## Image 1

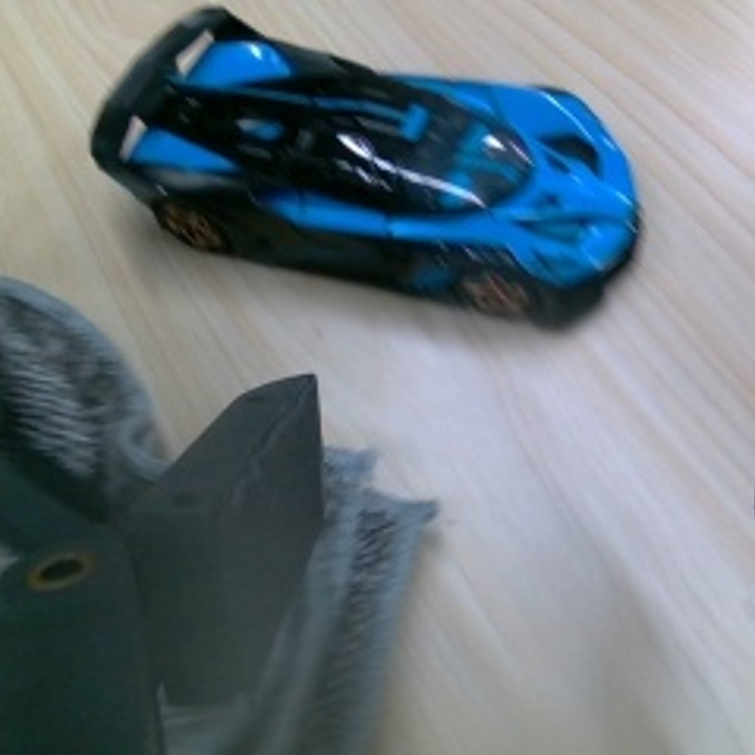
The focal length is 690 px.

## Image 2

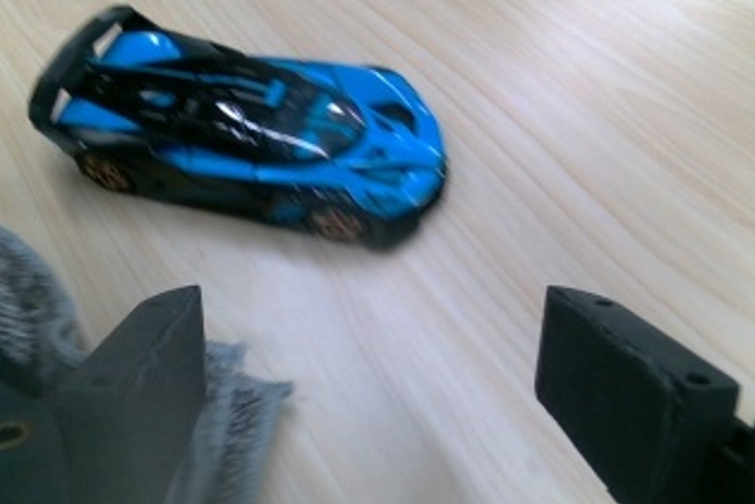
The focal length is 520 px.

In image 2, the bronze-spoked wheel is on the left.
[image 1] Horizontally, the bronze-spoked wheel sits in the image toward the left.
